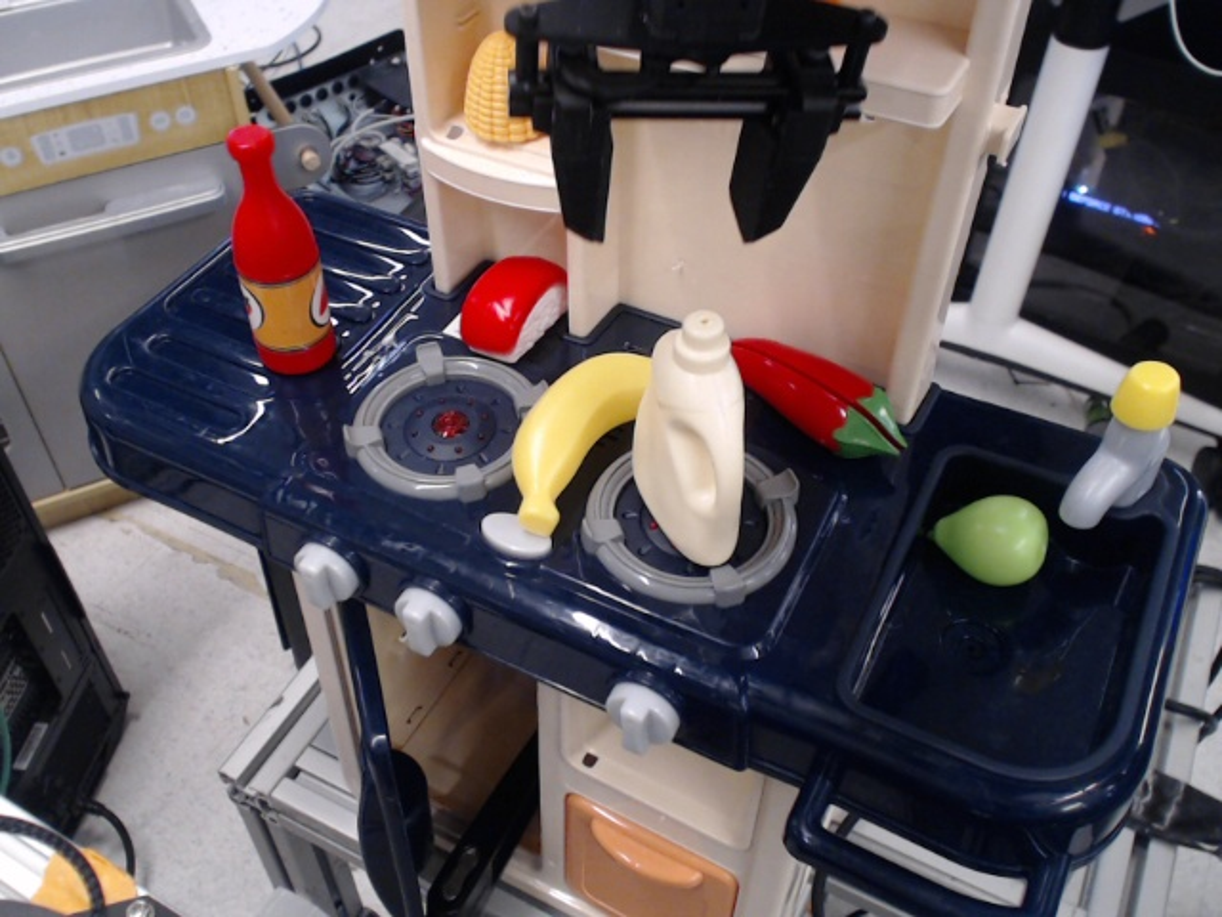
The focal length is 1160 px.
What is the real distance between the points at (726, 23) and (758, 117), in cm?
3.7
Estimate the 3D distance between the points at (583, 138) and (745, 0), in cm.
5.5
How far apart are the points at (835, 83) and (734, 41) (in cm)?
4.1
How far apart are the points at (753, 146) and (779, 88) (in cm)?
2.9
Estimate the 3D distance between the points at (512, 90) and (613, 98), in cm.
2.8
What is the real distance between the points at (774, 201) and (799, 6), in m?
0.05
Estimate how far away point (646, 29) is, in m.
0.30
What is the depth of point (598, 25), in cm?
30.3
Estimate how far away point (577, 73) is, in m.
0.31
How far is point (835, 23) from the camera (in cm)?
31.5
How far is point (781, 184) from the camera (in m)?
0.34
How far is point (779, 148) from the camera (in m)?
0.33
